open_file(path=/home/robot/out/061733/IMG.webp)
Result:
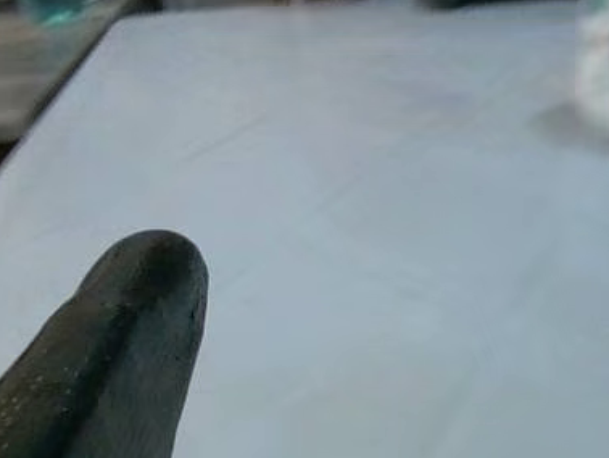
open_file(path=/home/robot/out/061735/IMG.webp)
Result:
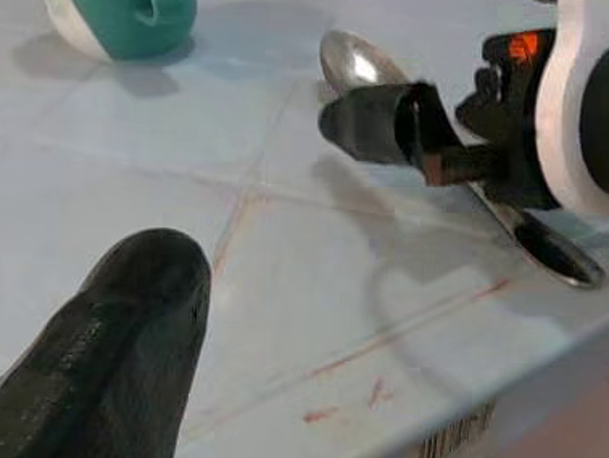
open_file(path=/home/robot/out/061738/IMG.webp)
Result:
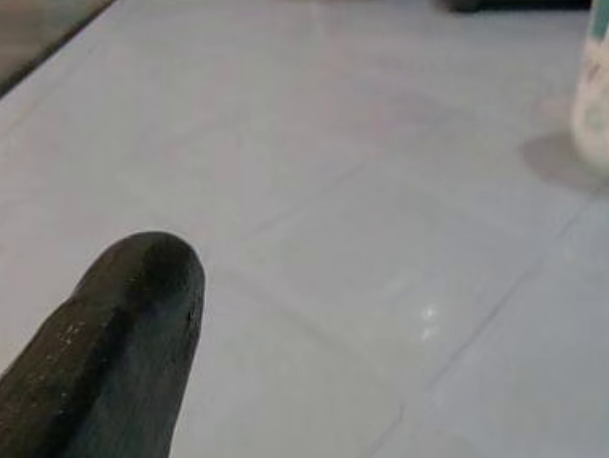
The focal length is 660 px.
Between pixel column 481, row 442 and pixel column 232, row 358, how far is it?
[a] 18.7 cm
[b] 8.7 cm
b
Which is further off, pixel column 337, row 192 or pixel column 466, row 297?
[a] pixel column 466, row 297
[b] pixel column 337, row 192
b
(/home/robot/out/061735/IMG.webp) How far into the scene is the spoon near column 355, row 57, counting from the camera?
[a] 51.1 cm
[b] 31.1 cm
b
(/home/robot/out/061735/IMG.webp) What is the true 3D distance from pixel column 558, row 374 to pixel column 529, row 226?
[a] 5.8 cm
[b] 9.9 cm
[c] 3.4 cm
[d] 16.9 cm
a
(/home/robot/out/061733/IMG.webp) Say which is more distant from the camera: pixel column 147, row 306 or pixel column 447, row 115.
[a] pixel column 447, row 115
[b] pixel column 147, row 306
a
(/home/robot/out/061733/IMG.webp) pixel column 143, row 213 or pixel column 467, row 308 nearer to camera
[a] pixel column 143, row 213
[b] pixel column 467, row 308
b
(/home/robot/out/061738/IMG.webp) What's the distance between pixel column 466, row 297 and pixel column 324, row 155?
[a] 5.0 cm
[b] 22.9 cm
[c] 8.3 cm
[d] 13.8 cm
d
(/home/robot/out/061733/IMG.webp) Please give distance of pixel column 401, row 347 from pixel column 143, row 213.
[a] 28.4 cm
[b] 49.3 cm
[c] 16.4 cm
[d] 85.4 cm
c
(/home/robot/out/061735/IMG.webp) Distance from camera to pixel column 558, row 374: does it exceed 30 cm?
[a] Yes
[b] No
b
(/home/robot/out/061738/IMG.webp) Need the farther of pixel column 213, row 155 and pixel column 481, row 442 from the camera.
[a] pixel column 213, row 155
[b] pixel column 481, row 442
a
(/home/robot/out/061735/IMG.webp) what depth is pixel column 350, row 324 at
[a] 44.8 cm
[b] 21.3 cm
b
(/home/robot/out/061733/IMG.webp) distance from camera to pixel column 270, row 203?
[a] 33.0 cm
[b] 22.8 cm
a
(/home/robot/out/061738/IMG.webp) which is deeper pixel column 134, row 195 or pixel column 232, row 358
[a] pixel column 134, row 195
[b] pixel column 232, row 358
a
